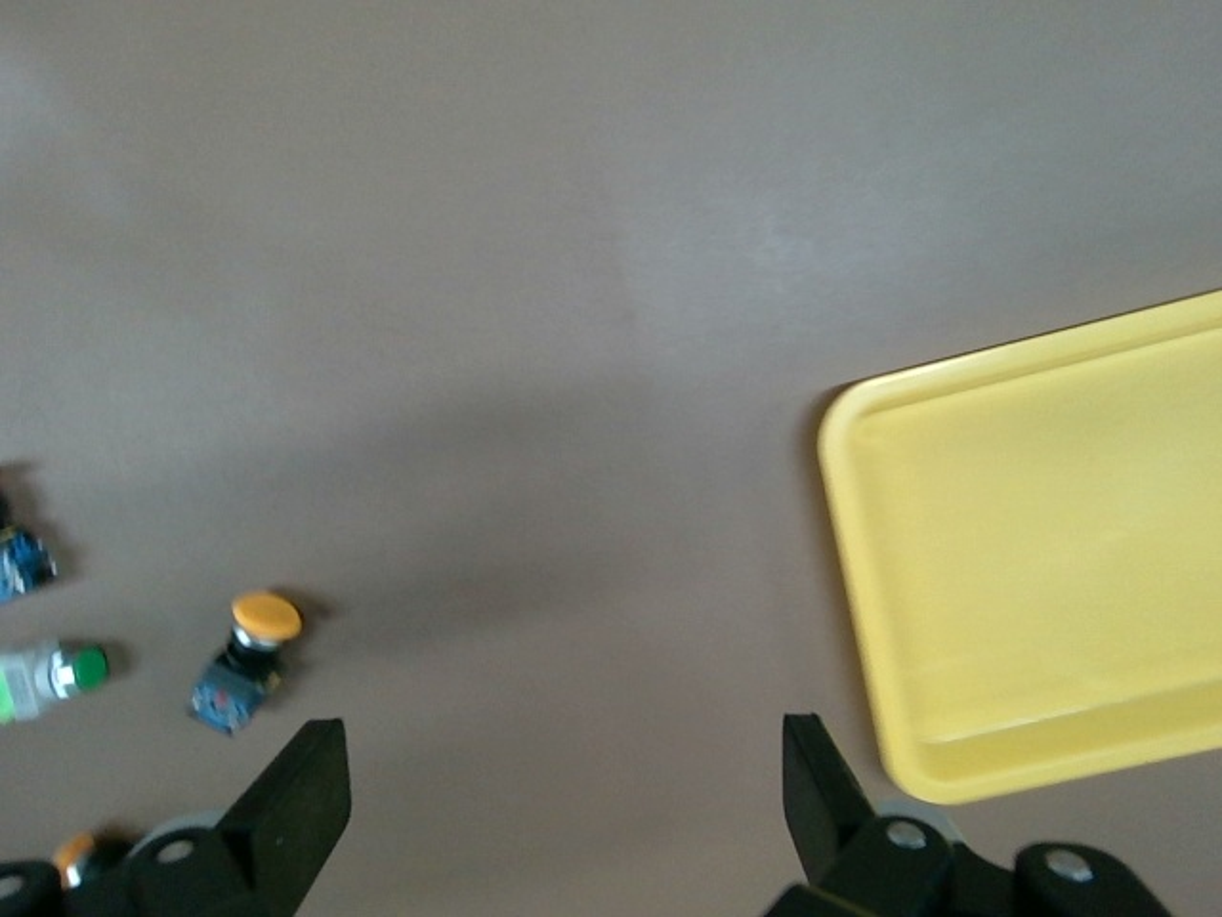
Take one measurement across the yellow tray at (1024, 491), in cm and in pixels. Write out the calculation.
Physical span ~ 26.2 cm
Opposite edges: (1013, 345), (1103, 771)
Span in pixels = sqrt((1103 - 1013)**2 + (771 - 345)**2) = 435 px
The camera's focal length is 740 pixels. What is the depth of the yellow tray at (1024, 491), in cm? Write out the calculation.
Distance = focal length * physical span / span in pixels = 740 * 26.2 / 435 = 44.6 cm
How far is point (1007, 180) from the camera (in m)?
0.41
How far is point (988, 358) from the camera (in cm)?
41.2
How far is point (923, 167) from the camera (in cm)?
41.3
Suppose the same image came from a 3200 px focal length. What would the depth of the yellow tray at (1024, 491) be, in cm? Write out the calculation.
Distance = focal length * physical span / span in pixels = 3200 * 26.2 / 435 = 192.7 cm
